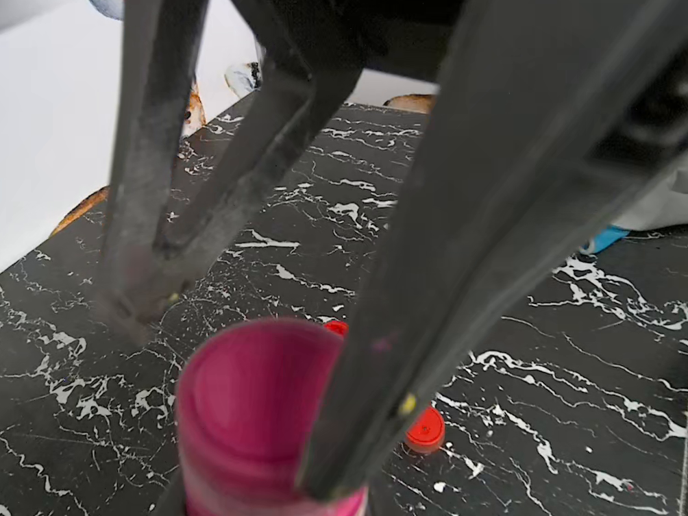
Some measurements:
pixel (519, 405) depth (from camera): 39.7 cm
pixel (49, 70) distance from pixel (169, 508): 67.2 cm
3D distance between pixel (506, 481) and pixel (519, 405): 6.1 cm
pixel (341, 224) or pixel (215, 449) nearer camera: Pixel (215, 449)
farther object (pixel (26, 301) | pixel (169, 508)): Pixel (26, 301)
pixel (506, 481) camera depth: 35.7 cm
measured depth of pixel (49, 70): 56.5 cm
